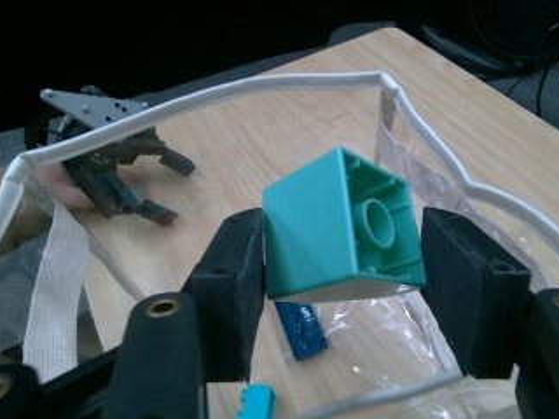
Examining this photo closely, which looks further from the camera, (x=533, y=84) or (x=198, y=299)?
(x=533, y=84)

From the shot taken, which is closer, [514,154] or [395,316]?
[395,316]

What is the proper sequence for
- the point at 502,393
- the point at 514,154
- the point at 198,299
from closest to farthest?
the point at 198,299
the point at 502,393
the point at 514,154

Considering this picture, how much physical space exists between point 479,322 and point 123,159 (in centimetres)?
45.4

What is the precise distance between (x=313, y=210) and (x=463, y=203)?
0.557 feet

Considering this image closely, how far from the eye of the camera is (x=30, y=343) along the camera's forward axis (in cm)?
21.1

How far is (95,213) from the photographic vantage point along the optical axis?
46.2 cm

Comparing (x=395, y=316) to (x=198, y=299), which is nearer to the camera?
(x=198, y=299)

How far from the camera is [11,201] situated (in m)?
0.208

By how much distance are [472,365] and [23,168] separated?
0.234m

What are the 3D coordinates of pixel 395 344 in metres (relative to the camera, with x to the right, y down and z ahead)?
(0.105, 0.122, 0.334)

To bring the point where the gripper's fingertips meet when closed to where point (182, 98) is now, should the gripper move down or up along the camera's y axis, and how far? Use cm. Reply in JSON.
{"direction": "up", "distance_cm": 7.3}

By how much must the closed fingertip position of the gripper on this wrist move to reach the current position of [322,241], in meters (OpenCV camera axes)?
(-0.008, 0.001, -0.025)

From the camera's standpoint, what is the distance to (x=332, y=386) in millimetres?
320

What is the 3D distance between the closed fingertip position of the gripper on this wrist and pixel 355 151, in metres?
0.394

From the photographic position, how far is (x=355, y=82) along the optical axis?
229 millimetres

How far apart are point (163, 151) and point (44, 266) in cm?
25.6

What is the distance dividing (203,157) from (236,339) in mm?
449

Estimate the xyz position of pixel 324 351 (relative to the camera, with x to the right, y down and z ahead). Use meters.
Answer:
(0.040, 0.128, 0.338)

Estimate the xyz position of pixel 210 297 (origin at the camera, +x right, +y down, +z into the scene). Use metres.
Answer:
(-0.013, 0.016, 0.072)

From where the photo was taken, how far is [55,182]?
0.427 metres

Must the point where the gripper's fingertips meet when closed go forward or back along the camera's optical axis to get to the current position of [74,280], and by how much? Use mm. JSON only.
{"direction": "forward", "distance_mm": 127}

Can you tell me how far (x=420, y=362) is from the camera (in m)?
0.323

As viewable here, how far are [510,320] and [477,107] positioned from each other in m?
0.534

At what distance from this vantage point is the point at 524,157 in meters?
0.453

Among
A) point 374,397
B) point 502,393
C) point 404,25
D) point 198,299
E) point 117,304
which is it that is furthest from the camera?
point 404,25

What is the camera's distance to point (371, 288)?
9.2cm
